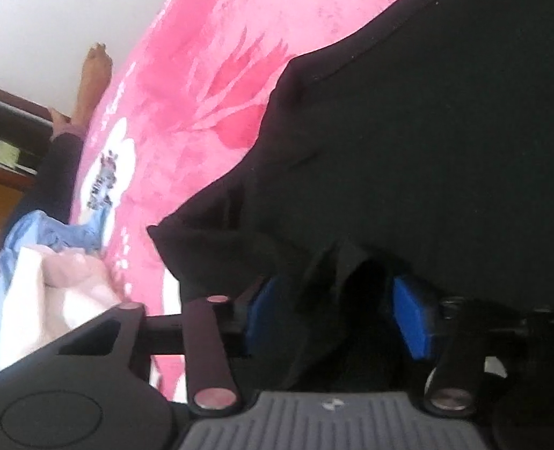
Measured from the camera, the closer of the point at column 512, row 323 and the black T-shirt located at column 514, row 96 is the point at column 512, row 323.
The camera sees the pink flowered blanket located at column 271, row 17 at a depth of 26.9 cm.
In this image, the depth of the point at column 407, row 150 is roughly 14.8 cm.
From where the picture was taken, the point at column 291, row 132 is about 20.4 cm away.
How much farther the point at column 249, row 174 is than the point at column 535, row 338 from the camera: 15.1 cm.
The distance separating the pink flowered blanket located at column 271, row 17 and the black T-shirt located at column 514, row 96 is roughly 20.9 cm.
Looking through the camera, the point at column 383, row 68 is about 16.8 cm away.
